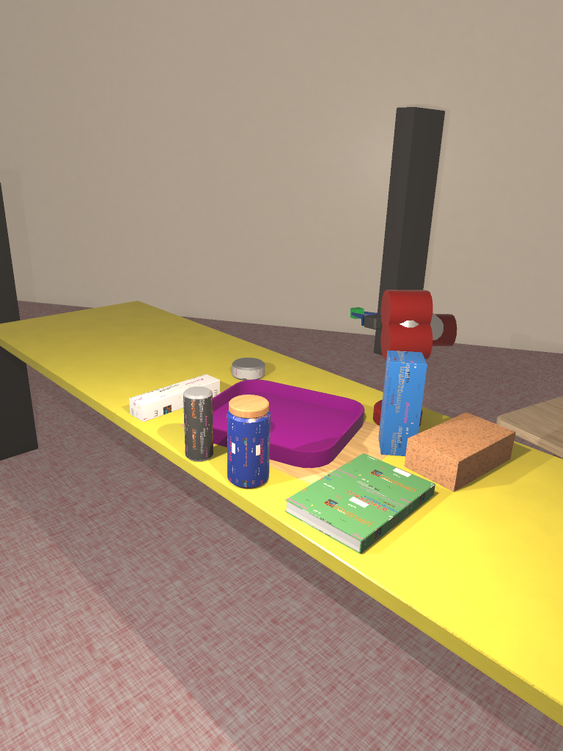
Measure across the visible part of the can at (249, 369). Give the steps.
Real size ≈ 8.2 cm
Endpoints: (232, 369), (264, 369)
Size in pixels = 264 - 232 = 32 px
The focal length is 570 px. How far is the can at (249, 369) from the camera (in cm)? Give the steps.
Distance = focal length × real size / size in pixels = 570 × 8.2 / 32 = 146.1 cm
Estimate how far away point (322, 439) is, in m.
1.165
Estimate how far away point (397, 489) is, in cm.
96.4
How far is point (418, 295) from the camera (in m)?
1.164
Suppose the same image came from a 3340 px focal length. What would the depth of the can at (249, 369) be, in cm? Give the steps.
Distance = focal length × real size / size in pixels = 3340 × 8.2 / 32 = 855.9 cm
